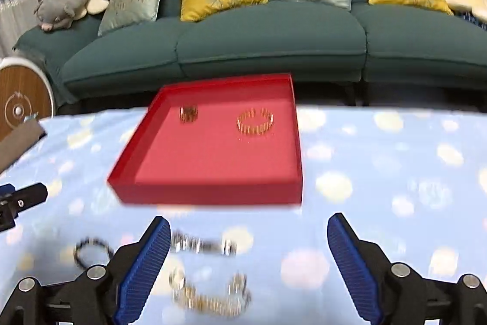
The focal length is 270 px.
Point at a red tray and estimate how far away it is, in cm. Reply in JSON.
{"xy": [199, 163], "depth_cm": 37.8}
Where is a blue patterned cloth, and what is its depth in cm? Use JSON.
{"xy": [454, 194], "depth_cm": 26.2}
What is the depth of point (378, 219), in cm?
26.5
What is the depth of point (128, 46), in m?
1.020
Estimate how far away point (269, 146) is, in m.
0.385
